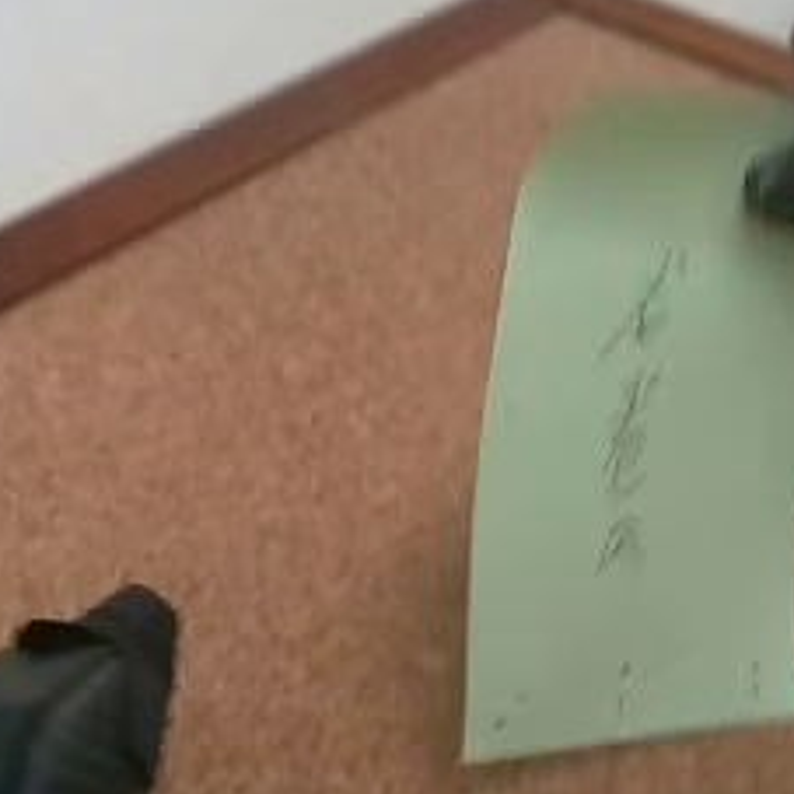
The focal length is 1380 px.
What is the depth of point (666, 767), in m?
0.163
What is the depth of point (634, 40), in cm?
31.0
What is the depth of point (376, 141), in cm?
26.8
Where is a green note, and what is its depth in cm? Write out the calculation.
Location: (676, 337)
Edges: (621, 739), (712, 99)
Size in the image = √((712 − 621)² + (739 − 99)²) = 646 px
Physical size ≈ 7.5 cm
Distance from the camera = focal length × physical size / size in the image = 1380 × 7.5 / 646 = 16.0 cm
